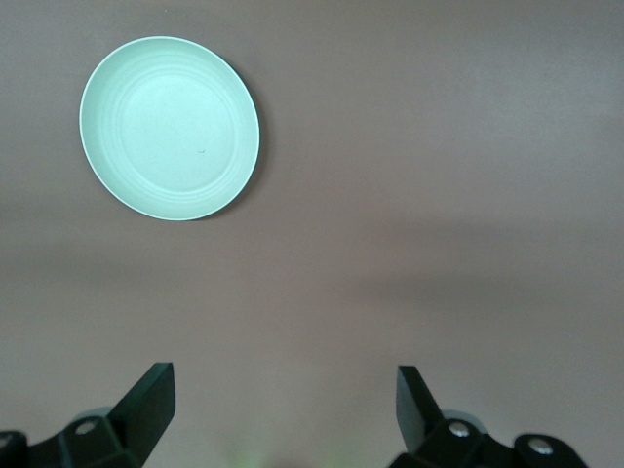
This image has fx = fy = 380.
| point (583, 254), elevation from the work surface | 0 millimeters |
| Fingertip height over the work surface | 379 millimeters |
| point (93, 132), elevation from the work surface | 19 millimeters |
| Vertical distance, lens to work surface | 522 millimeters |
